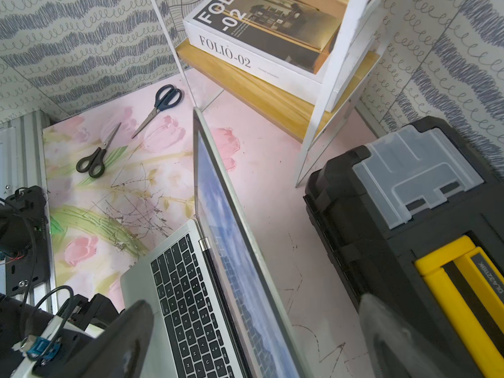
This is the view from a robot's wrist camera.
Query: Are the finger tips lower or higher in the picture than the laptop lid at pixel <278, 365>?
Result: higher
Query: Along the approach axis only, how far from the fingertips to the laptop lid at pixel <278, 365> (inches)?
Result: 0.4
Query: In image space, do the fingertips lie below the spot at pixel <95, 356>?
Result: no
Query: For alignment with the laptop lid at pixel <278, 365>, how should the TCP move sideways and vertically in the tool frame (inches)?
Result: right: 0.5 and down: 2.3
